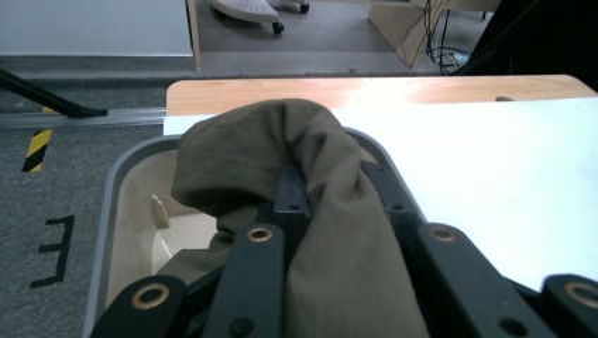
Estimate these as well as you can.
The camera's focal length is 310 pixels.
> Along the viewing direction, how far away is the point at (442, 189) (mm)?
Its depth is about 347 millimeters.
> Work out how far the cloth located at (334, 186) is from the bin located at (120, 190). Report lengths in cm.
The distance is about 15.8 centimeters.
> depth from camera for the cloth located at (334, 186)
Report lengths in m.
I'd say 0.083 meters.
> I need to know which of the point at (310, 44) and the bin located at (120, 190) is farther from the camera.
I think the point at (310, 44).
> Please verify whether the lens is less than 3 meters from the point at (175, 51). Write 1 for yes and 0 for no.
1
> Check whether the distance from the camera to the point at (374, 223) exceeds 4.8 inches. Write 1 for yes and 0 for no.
0
